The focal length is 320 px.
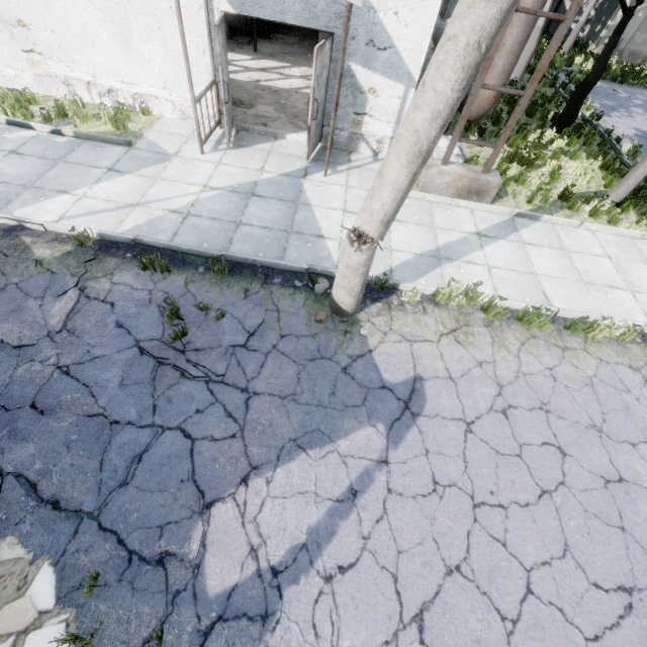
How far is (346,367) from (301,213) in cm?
365

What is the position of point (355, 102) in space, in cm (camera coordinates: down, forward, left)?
(-532, 779, -77)

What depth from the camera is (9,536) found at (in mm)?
3049

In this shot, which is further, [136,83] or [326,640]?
[136,83]

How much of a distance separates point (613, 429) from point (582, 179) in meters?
7.99

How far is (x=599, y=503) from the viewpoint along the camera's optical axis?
398 cm

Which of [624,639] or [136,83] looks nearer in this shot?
[624,639]

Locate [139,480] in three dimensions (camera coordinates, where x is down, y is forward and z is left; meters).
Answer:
(1.69, 3.49, 1.99)

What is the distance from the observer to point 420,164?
10.6ft

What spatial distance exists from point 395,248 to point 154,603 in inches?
241

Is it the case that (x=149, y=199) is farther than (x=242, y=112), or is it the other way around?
(x=242, y=112)

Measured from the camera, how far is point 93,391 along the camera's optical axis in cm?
401

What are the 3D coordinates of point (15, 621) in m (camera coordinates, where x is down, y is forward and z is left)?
(2.51, 2.73, 2.60)

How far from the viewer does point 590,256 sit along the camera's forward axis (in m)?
7.15

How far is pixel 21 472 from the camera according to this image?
3.36 meters

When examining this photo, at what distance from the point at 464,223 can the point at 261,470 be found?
657 cm

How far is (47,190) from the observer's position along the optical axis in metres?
6.14

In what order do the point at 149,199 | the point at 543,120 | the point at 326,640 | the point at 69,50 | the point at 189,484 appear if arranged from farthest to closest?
the point at 543,120 → the point at 69,50 → the point at 149,199 → the point at 189,484 → the point at 326,640

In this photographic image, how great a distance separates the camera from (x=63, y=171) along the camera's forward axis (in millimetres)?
6551

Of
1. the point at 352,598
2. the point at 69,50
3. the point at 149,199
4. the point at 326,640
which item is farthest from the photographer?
the point at 69,50

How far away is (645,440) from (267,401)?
5.35 metres

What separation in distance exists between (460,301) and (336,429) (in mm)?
3190

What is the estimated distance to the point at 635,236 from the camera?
784 centimetres
